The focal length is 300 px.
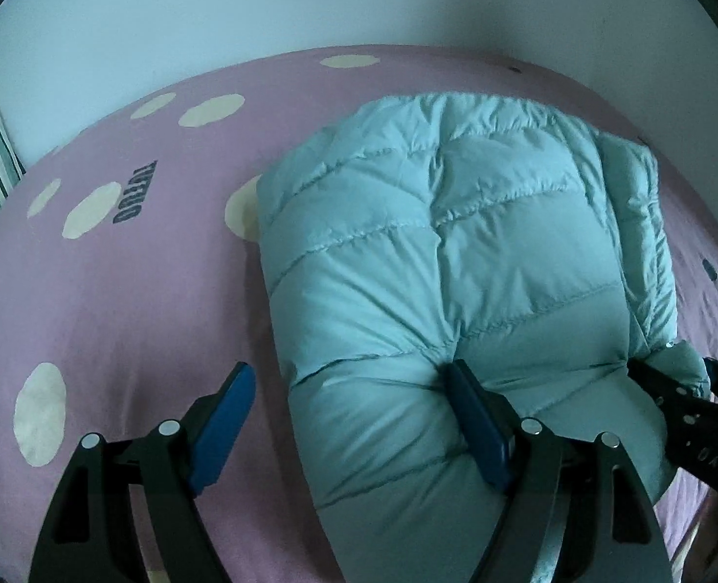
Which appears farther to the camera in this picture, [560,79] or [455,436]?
[560,79]

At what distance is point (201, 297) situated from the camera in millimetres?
174

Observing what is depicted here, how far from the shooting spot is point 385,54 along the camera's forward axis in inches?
16.52

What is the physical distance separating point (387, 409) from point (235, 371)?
0.054 meters

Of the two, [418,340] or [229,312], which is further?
[229,312]

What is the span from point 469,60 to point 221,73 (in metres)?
0.479

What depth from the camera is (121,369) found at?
14.5 cm

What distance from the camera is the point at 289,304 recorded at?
11.9 centimetres

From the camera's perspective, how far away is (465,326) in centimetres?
11.5

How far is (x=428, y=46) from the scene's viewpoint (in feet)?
1.544

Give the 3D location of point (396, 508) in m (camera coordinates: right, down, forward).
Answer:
(0.012, 0.068, 0.076)

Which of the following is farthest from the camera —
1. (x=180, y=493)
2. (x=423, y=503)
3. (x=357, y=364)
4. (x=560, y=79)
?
(x=560, y=79)

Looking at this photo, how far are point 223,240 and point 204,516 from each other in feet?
0.581

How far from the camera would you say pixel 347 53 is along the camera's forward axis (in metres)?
0.421

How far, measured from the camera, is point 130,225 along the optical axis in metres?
0.212

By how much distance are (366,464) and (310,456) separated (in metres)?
0.023

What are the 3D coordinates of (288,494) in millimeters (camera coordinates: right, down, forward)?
(-33, 97, 117)

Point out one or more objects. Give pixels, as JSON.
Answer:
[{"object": "puffy teal jacket", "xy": [448, 248]}, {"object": "bed", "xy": [82, 317]}]
